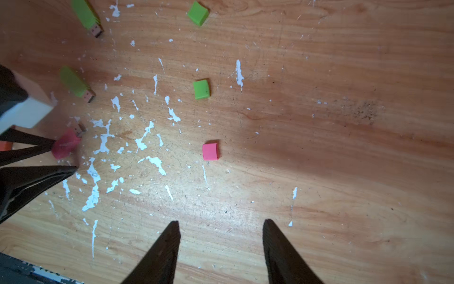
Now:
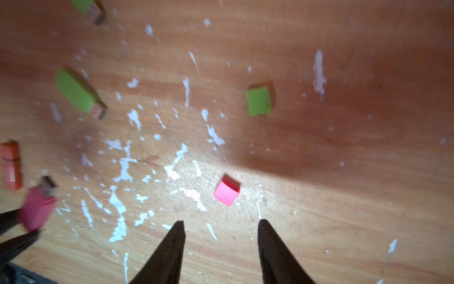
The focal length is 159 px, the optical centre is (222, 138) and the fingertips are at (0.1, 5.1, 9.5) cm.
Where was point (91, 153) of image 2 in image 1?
[77, 130]
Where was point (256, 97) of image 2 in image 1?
[198, 86]
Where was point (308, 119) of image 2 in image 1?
[234, 102]
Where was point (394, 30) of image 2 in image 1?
[277, 50]
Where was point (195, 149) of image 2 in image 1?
[159, 125]
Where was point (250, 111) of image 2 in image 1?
[195, 95]
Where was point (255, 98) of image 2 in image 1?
[198, 86]
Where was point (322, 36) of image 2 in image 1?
[239, 51]
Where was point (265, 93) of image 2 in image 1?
[205, 84]
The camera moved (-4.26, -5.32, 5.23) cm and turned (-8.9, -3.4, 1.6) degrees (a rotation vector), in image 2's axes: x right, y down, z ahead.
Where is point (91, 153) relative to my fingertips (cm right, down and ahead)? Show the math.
In image 1: (77, 130)
Lens distortion: small
With the camera's turn undone = (77, 130) rotated by (8.9, 3.4, -1.6) degrees = (91, 110)
Disparity in y = 110 - 153 = -43 px
Pixels from centre = 110 - 138 = -28 px
Depth = (focal length * move down - pixels from centre * move ahead) / disparity = (159 * (-5.32) - (-28) * 5.23) / (-43) = (-845.88 - (-146.44)) / (-43) = -699.44 / (-43) = 16.3 cm
Right of the camera = (x - centre x) * depth / focal length = (91 - 222) * 16.3 / 159 = -13.4 cm
Down from the camera = (y - centre y) * depth / focal length = (153 - 138) * 16.3 / 159 = 1.5 cm
Offset = (right, down, depth) - fingertips = (-13.4, 1.5, 16.3) - (0.1, 5.1, 9.5) = (-13.5, -3.6, 6.8) cm
Between the fingers? no
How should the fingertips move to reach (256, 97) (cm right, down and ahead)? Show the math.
In image 1: (198, 86)
Lens distortion: small
With the camera's turn undone = (198, 86) rotated by (8.9, 3.4, -1.6) degrees = (204, 58)
Disparity in x = 204 - 256 = -52 px
Pixels from centre = 204 - 222 = -18 px
Depth = (focal length * move right - pixels from centre * move ahead) / disparity = (159 * (-4.26) - (-18) * 5.23) / (-52) = (-677.34 - (-94.14)) / (-52) = -583.2 / (-52) = 11.2 cm
Right of the camera ~ 2.4 cm
Down from the camera ~ -2.7 cm
Offset = (right, down, depth) - fingertips = (2.4, -2.7, 11.2) - (0.1, 5.1, 9.5) = (2.3, -7.8, 1.7) cm
Between the fingers? no
